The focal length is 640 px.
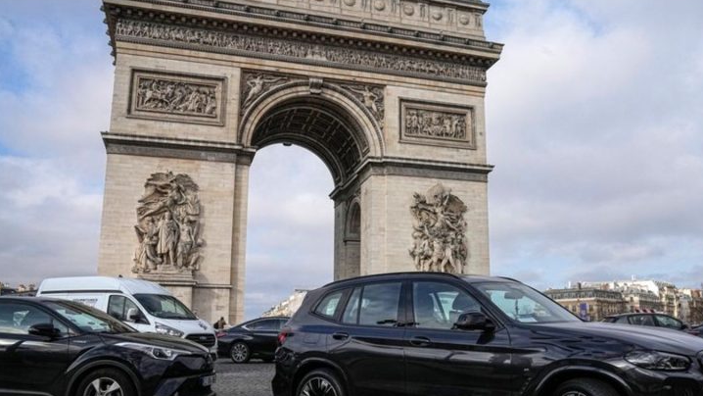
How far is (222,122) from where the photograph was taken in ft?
79.4

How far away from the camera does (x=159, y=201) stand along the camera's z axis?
2254 cm

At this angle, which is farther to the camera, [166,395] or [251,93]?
[251,93]

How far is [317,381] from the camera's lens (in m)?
6.38

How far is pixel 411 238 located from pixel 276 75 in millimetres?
8395

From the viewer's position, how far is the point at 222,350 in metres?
18.0

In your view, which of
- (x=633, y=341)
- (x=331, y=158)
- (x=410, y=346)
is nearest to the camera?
(x=633, y=341)

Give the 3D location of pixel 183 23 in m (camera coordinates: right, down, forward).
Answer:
(-6.33, -6.59, 24.07)

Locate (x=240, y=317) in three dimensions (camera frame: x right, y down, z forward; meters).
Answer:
(-4.03, 4.32, 23.09)

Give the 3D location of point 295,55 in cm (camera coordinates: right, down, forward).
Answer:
(-225, -570, 2552)

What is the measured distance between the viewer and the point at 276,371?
694 centimetres

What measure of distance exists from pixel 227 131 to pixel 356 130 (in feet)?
18.4

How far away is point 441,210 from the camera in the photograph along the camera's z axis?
2552 cm

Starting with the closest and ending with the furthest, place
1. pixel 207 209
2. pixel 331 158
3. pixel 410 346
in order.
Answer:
pixel 410 346 → pixel 207 209 → pixel 331 158

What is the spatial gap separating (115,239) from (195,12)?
8.92 metres

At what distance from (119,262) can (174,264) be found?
1820mm

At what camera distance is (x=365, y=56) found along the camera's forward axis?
26.4 meters

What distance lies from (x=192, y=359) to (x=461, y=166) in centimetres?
2040

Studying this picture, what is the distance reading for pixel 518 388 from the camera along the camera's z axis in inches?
196

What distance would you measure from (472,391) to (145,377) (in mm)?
3481

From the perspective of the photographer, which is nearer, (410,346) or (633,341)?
(633,341)

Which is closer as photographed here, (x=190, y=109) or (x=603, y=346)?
(x=603, y=346)

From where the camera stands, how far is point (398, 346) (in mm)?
5811
